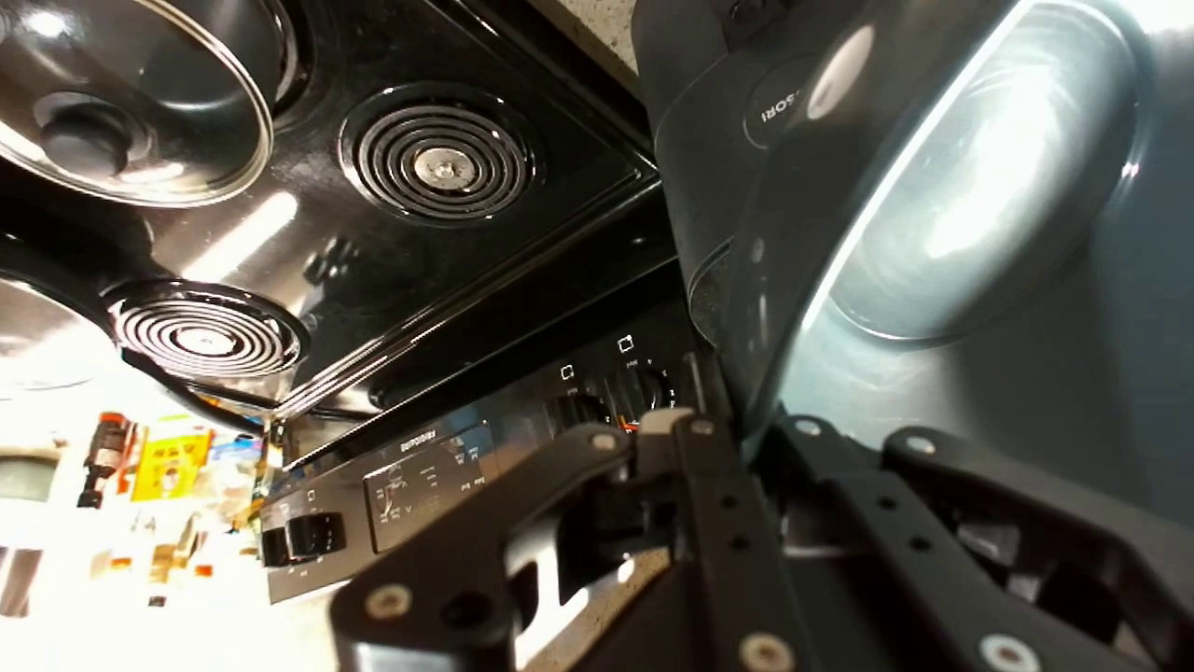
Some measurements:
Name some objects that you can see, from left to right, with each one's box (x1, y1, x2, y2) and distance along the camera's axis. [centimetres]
1. glass pot lid: [0, 0, 281, 207], 52.0 cm
2. black electric stove: [0, 0, 673, 420], 62.6 cm
3. dark bottle: [77, 413, 130, 509], 108.3 cm
4. yellow package: [131, 431, 212, 501], 108.0 cm
5. black kitchen appliance: [260, 263, 707, 601], 61.2 cm

